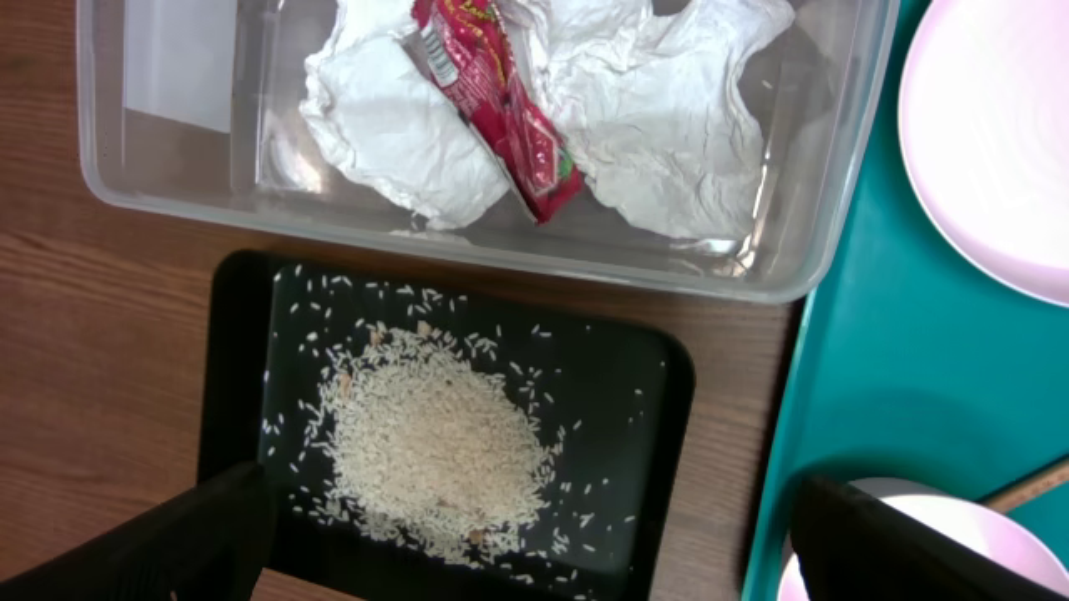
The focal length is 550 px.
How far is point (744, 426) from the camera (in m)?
0.294
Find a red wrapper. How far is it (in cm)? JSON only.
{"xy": [470, 52], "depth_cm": 26.9}
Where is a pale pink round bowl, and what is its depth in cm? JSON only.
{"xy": [986, 75], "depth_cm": 24.6}
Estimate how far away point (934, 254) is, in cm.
26.3
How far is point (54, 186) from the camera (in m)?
0.375
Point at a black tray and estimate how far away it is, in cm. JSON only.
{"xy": [618, 358], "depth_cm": 30.1}
